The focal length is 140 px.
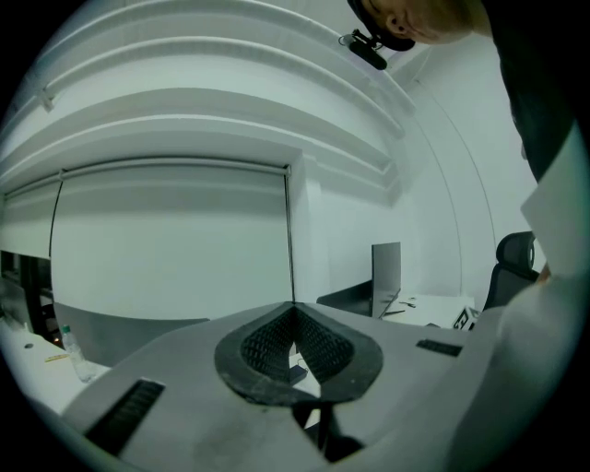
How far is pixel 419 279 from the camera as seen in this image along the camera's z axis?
976mm

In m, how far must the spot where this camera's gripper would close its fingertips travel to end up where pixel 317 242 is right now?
0.595

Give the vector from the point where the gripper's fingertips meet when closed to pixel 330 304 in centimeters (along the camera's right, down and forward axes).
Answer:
(16.4, 27.7, 48.8)

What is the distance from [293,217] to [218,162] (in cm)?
55.9

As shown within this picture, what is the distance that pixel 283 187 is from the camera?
0.906m

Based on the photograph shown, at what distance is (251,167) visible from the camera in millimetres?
793

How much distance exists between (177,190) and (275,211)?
0.584 m

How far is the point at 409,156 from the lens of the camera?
102.7 centimetres

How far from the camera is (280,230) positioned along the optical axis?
2.796 feet

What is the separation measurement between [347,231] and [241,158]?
812 millimetres

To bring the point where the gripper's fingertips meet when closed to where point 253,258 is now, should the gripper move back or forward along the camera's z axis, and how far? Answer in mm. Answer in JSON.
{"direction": "forward", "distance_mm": 643}

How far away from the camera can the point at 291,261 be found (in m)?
0.851

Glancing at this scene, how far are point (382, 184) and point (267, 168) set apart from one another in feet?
3.583

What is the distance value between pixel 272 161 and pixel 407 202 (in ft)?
4.136

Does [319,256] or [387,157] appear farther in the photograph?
[387,157]

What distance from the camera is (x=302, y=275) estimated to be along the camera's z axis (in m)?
0.755

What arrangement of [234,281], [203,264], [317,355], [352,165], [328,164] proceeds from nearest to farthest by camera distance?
1. [317,355]
2. [203,264]
3. [234,281]
4. [328,164]
5. [352,165]

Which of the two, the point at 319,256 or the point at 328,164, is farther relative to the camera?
the point at 328,164

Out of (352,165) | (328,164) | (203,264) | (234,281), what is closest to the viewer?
(203,264)

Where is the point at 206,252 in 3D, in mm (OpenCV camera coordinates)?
(-455, 93, 648)

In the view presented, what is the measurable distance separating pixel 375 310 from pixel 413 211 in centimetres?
108.1

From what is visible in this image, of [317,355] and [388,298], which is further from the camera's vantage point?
[388,298]

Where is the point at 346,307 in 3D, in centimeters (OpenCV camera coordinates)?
(26.8, 37.6, 63.9)

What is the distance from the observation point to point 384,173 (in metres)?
1.245

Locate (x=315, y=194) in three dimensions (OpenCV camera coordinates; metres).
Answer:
(0.121, -0.218, 0.744)

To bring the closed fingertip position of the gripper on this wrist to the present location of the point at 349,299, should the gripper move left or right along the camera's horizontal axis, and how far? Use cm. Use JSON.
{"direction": "right", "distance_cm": 28.4}

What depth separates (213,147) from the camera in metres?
0.636
